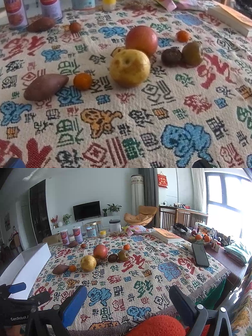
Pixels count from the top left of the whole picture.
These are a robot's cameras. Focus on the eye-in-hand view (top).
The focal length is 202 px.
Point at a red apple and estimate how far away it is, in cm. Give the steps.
Position in the image: (142, 39)
Edge pixels: (127, 34), (158, 45)
Size in the image = √((158 - 127)² + (45 - 34)²) = 33 px
Actual size ≈ 6.3 cm
Depth = focal length · actual size / size in the image = 202 · 6.3 / 33 = 38.6 cm
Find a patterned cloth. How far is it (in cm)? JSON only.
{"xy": [125, 147], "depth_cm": 25.7}
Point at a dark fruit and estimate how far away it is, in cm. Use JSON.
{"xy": [170, 56], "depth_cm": 37.5}
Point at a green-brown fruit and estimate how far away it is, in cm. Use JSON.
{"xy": [192, 53], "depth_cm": 36.1}
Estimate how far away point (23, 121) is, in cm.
29.6
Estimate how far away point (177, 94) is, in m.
0.326
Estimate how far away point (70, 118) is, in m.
0.297
